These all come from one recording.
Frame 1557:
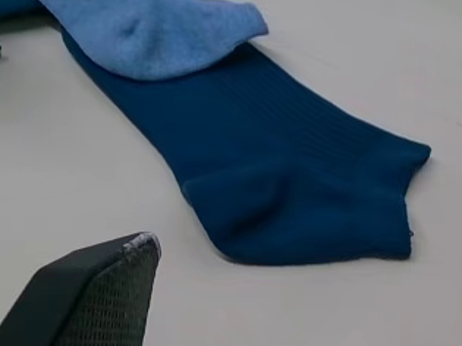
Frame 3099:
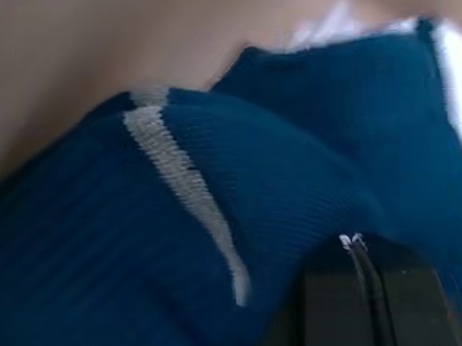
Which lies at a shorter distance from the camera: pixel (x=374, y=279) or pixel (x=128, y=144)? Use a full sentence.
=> Of pixel (x=374, y=279) and pixel (x=128, y=144), nearest the camera position is pixel (x=374, y=279).
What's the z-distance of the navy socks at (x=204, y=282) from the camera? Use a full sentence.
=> The navy socks at (x=204, y=282) has a depth from the camera of 10.5 cm.
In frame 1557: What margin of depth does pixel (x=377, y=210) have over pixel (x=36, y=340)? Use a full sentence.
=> From the viewpoint, pixel (x=377, y=210) is farther than pixel (x=36, y=340) by approximately 13.7 cm.
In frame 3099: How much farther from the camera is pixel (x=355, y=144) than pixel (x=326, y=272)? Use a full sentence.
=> The depth of pixel (x=355, y=144) exceeds that of pixel (x=326, y=272) by 4.3 cm.
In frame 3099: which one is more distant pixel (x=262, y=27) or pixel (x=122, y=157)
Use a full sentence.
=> From the camera's viewpoint, the farther of pixel (x=262, y=27) and pixel (x=122, y=157) is pixel (x=262, y=27).
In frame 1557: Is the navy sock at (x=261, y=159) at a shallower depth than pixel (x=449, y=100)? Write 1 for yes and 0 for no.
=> 1
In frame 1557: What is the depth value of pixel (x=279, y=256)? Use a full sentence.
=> From where the picture was taken, pixel (x=279, y=256) is about 18.8 cm away.
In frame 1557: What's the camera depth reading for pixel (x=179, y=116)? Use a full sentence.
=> From the lens, pixel (x=179, y=116) is about 25.1 cm away.
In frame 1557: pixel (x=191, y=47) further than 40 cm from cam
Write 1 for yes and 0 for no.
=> 0
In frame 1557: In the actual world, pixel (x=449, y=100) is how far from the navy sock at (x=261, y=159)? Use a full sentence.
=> A straight line from pixel (x=449, y=100) to the navy sock at (x=261, y=159) would be 11.0 cm long.
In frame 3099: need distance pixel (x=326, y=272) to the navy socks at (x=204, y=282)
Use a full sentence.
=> The actual distance between pixel (x=326, y=272) and the navy socks at (x=204, y=282) is close to 3.5 cm.
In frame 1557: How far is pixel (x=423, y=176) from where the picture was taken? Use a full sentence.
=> In camera coordinates, pixel (x=423, y=176) has a depth of 22.4 cm.
